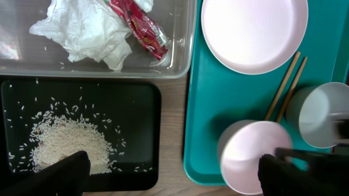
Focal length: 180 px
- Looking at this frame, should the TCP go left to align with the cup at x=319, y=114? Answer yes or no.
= no
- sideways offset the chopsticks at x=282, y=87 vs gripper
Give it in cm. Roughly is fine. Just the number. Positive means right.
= 21
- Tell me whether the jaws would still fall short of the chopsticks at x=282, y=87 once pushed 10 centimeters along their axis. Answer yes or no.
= yes
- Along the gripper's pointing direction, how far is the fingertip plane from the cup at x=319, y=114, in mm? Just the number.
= 233
